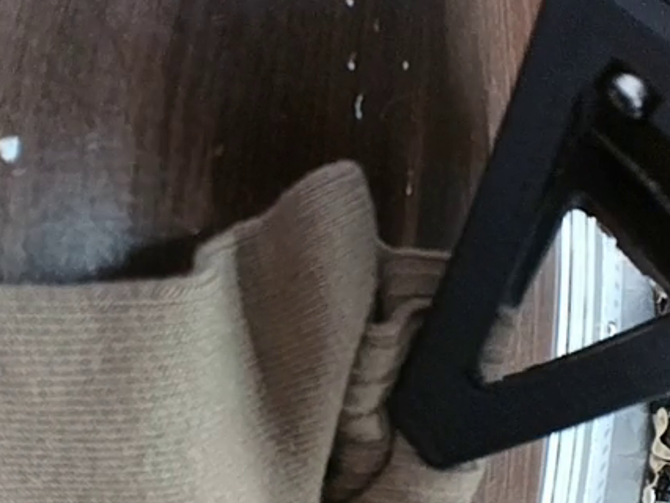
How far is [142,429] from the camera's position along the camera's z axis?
6.0 centimetres

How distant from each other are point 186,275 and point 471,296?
42mm

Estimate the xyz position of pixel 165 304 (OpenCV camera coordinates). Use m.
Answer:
(-0.021, 0.006, 0.064)

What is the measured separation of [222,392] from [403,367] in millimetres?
31

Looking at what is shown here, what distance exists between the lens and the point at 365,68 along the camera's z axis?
4.25 inches

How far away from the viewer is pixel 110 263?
2.53 inches

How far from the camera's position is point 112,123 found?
6.5 cm

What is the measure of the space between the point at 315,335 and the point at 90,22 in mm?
55

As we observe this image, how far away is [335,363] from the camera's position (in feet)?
0.255

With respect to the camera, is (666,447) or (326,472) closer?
(326,472)

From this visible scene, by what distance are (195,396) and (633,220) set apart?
9.7cm

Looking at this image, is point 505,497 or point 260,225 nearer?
point 260,225

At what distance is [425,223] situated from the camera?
0.407ft

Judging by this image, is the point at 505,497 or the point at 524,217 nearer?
the point at 524,217

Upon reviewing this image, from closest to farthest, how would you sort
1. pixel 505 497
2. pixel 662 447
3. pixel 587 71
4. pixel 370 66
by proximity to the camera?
pixel 587 71, pixel 370 66, pixel 505 497, pixel 662 447

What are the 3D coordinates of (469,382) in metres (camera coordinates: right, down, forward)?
(0.021, 0.020, 0.079)

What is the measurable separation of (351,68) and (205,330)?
63mm

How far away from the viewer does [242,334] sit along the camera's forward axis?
0.074 meters

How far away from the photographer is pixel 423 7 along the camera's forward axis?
128 mm

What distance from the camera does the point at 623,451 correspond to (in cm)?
34.1

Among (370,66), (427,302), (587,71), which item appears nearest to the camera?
(587,71)

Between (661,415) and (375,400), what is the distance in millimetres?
537

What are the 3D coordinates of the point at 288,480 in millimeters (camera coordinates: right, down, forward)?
(-7, 34, 75)
